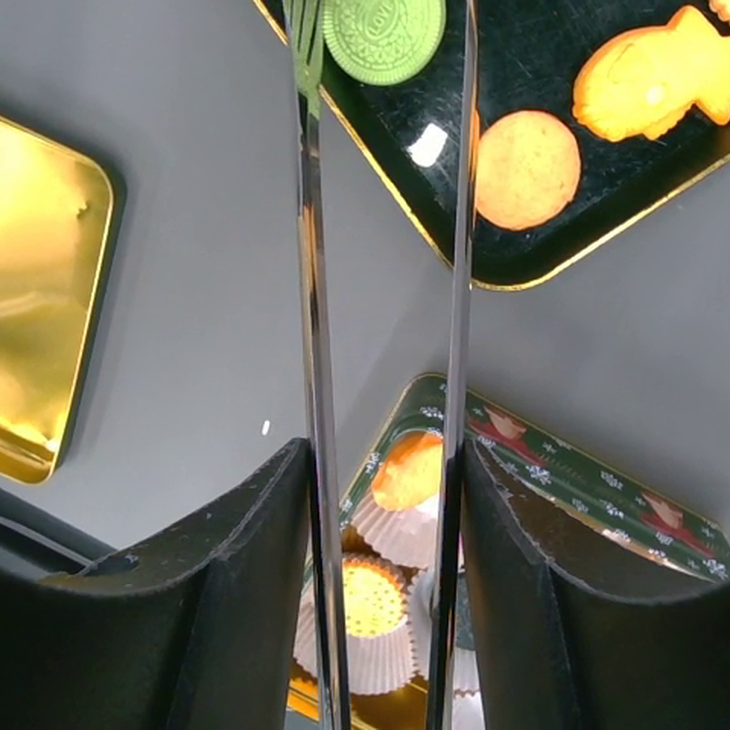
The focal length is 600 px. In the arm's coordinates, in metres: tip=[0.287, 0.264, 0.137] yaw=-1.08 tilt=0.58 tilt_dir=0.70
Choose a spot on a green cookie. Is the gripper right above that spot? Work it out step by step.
Green cookie: at (384, 34)
Going straight down, the gripper lands at: (425, 333)
Gap right in the picture ≈ -0.016 m
Gap up in the picture ≈ 0.116 m
Picture right, in the arm's axes = (cos(yaw), sin(yaw)) = (cos(-1.08), sin(-1.08)) = (0.471, -0.882)
Picture up, in the arm's axes = (-sin(yaw), cos(yaw)) = (0.882, 0.471)
Move = gap right × picture right + gap up × picture up = -0.016 × (0.471, -0.882) + 0.116 × (0.882, 0.471) = (0.095, 0.069) m
Goal = tip + move = (0.287, 0.264) + (0.095, 0.069) = (0.382, 0.333) m
Distance to move = √(0.095² + 0.069²) = 0.117 m
Lined up (within 0.02 m)? 0.117 ≥ 0.02, so no
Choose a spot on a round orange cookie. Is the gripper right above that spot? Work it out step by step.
Round orange cookie: at (526, 168)
Going straight down, the gripper lands at: (425, 333)
Gap right in the picture ≈ 0.038 m
Gap up in the picture ≈ 0.071 m
Picture right, in the arm's axes = (cos(yaw), sin(yaw)) = (cos(-1.08), sin(-1.08)) = (0.471, -0.882)
Picture up, in the arm's axes = (-sin(yaw), cos(yaw)) = (0.882, 0.471)
Move = gap right × picture right + gap up × picture up = 0.038 × (0.471, -0.882) + 0.071 × (0.882, 0.471) = (0.081, 0.000) m
Goal = tip + move = (0.287, 0.264) + (0.081, 0.000) = (0.368, 0.264) m
Distance to move = √(0.081² + 0.000²) = 0.081 m
Lined up (within 0.02 m)? 0.081 ≥ 0.02, so no
